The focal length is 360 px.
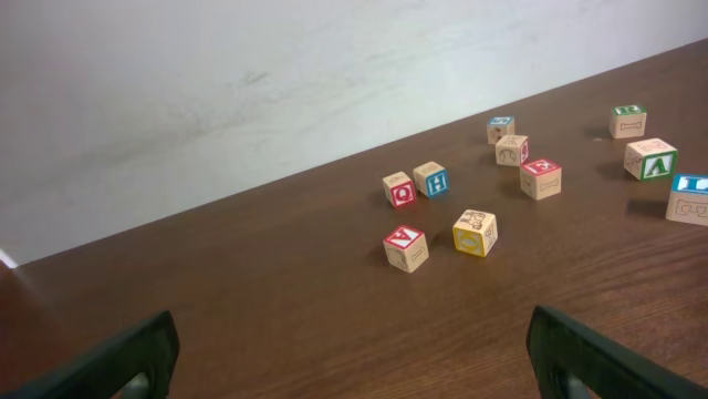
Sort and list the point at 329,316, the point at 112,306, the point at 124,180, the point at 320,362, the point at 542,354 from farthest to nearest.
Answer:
the point at 124,180
the point at 112,306
the point at 329,316
the point at 320,362
the point at 542,354

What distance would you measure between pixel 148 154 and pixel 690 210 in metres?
0.68

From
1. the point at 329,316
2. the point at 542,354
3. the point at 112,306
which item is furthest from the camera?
the point at 112,306

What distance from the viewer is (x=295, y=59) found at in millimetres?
545

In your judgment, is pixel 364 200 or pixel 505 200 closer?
pixel 505 200

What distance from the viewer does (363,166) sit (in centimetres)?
58.3

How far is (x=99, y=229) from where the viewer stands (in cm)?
62.7

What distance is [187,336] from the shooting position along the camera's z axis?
0.36 metres

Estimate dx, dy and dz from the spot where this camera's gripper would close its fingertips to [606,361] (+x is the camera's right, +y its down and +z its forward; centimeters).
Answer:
(4.8, -0.3, -2.9)

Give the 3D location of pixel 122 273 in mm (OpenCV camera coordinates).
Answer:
(-331, 103, 507)

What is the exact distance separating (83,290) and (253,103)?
361 mm

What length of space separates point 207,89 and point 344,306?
402 mm

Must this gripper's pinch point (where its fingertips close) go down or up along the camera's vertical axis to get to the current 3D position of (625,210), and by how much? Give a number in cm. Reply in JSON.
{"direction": "up", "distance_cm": 2.5}

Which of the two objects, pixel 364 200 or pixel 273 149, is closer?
pixel 364 200

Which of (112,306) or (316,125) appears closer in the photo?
(112,306)

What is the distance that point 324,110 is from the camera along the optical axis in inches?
23.21

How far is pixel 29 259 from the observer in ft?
2.08

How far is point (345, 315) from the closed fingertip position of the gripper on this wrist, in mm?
243

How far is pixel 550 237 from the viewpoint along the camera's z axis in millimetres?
338

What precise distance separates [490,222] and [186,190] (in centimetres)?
50.4

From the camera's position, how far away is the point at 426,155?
21.74 inches

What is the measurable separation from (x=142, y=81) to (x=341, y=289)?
17.08 inches

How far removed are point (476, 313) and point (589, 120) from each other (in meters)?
0.38

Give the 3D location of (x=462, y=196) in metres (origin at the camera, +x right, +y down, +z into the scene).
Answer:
(0.131, -0.005, 0.436)

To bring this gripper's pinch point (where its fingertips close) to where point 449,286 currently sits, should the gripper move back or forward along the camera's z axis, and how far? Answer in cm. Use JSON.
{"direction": "forward", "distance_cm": 22.8}

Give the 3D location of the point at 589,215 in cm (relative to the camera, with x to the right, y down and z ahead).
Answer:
(22.9, 1.5, 34.9)

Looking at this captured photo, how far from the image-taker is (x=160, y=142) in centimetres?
57.1
